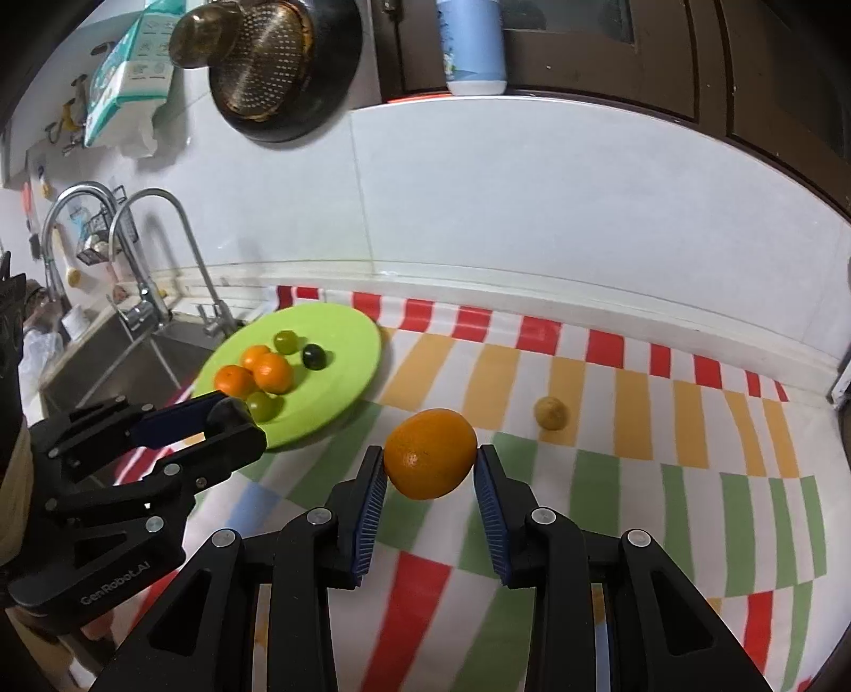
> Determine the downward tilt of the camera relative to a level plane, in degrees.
39
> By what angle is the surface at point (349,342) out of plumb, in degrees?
69
